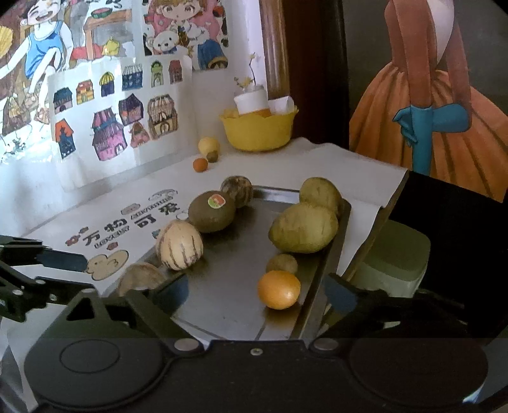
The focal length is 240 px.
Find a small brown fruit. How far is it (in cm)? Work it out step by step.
Pixel: (282, 263)
Edge pixels: (268, 262), (297, 264)
Apparent span = √((297 - 268)² + (264 - 262)²) = 29 px
True span ≈ 2.7 cm
Depth = focal length · true span / apparent span = 240 · 2.7 / 29 = 22.3 cm
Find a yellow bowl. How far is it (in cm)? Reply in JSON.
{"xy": [259, 130], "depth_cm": 52.5}
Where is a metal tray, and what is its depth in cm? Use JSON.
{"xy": [229, 295], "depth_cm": 21.4}
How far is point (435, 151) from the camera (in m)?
0.557
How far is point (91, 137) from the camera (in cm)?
39.4
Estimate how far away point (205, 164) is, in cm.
50.8
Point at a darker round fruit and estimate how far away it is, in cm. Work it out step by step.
Pixel: (237, 190)
Edge pixels: (227, 177), (250, 201)
Apparent span = √((250 - 227)² + (201 - 177)²) = 33 px
True span ≈ 4.8 cm
Depth = focal length · true span / apparent span = 240 · 4.8 / 33 = 34.9 cm
